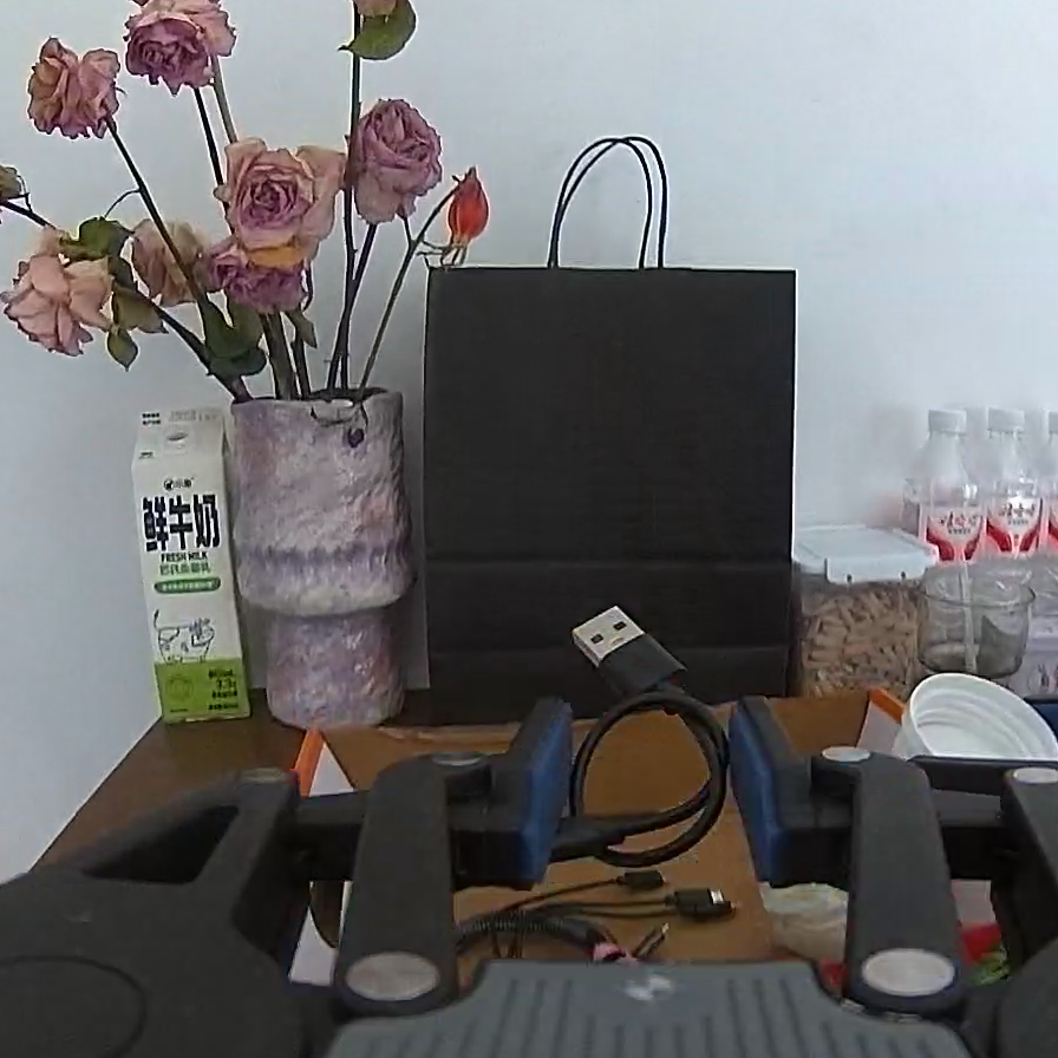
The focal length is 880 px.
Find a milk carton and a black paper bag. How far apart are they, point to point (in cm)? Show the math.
Milk carton: at (190, 603), depth: about 57.7 cm
Black paper bag: at (603, 417), depth: about 58.2 cm
Gap in the image plane: about 33.0 cm
Depth gap = 58.2 - 57.7 = 0.5 cm
Straight-line distance = sqrt(gap in the image plane^2 + depth gap^2) = sqrt(33.0^2 + 0.5^2) = 33.0 cm
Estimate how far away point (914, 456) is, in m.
0.73
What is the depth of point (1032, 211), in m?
0.70
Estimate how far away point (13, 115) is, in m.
0.58
